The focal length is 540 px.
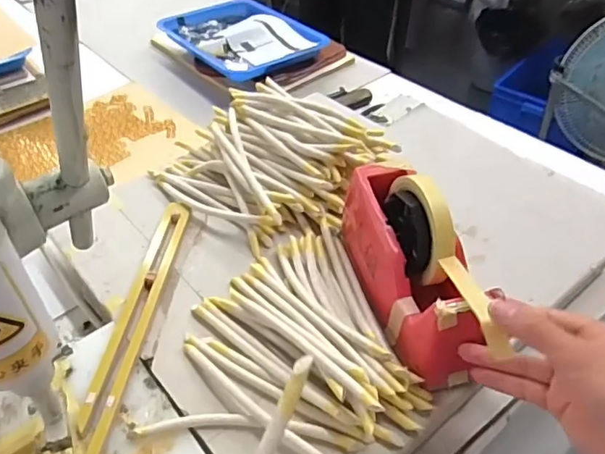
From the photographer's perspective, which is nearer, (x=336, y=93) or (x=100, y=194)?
(x=100, y=194)

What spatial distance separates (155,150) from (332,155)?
1.055 feet

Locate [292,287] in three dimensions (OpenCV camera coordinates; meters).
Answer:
(-0.010, 0.059, 0.533)

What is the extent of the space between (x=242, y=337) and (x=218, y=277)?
8.5 cm

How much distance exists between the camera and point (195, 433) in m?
0.44

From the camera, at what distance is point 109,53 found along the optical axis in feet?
3.25

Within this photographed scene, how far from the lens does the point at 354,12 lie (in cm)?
192.6

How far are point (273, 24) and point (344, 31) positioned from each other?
1.05m

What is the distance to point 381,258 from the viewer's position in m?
0.50

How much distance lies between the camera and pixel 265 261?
1.868ft

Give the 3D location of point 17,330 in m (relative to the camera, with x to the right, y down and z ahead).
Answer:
(-0.163, 0.059, 0.296)

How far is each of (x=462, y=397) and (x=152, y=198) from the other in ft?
1.31

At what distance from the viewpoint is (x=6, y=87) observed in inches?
33.22

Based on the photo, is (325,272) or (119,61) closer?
(325,272)

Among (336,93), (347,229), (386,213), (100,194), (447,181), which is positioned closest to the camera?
(100,194)

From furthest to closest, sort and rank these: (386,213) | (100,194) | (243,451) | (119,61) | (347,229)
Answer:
(119,61), (347,229), (386,213), (243,451), (100,194)

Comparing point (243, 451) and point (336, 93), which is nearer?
point (243, 451)

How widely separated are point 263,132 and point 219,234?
13.9 centimetres

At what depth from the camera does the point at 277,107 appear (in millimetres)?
682

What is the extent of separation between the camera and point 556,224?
0.63 metres

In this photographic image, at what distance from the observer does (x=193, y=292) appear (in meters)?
0.55

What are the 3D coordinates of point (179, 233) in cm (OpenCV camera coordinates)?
(-13.9, 0.7, 59.9)

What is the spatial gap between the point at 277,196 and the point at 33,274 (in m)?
0.31
